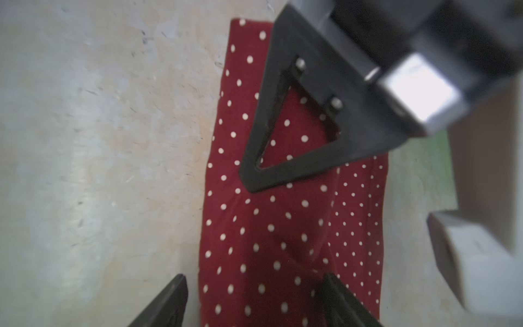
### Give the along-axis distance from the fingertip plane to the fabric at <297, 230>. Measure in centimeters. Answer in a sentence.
Only counting the approach direction, the fabric at <297, 230> is forward of the fingertip plane by 1.1 cm.

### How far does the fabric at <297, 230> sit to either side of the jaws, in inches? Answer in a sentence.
The arm's lateral step to align the jaws with the fabric at <297, 230> is 0.8 in right.

